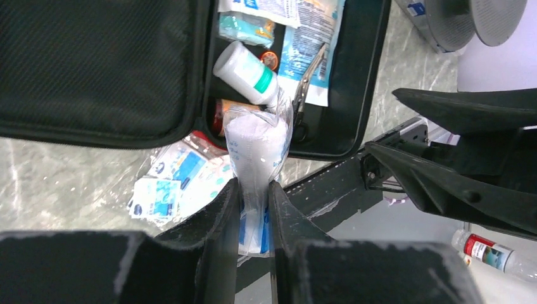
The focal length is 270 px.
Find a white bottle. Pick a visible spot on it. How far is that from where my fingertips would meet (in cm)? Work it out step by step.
Where the fingertips would meet: pixel (256, 185), depth ≈ 14.9 cm
White bottle: pixel (494, 254), depth ≈ 69.2 cm
Ahead = object depth - fingertip depth = 69.2 - 14.9 = 54.3 cm
Right of the fingertips ≈ 58.8 cm
Down from the fingertips ≈ 24.2 cm
Total distance = √(ahead² + right² + down²) = √(54.3² + 58.8² + 24.2²) = 83.6 cm
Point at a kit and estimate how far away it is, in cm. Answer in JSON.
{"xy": [111, 85], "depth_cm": 22.3}
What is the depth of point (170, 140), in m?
0.238
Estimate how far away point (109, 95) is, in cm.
22.4
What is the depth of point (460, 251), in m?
0.767
